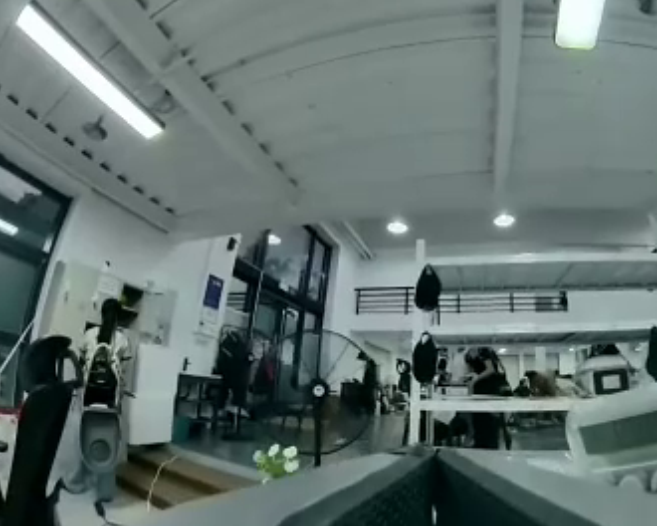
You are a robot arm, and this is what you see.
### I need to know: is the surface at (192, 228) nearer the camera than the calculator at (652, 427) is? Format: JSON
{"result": false}

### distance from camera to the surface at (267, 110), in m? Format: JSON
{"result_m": 2.23}

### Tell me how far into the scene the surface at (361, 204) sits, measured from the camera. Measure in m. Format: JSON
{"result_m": 2.81}

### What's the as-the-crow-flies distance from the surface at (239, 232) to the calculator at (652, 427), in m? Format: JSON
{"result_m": 3.69}

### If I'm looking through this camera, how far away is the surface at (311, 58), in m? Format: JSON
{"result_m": 1.77}

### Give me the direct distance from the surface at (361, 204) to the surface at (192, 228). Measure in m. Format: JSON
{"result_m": 2.22}

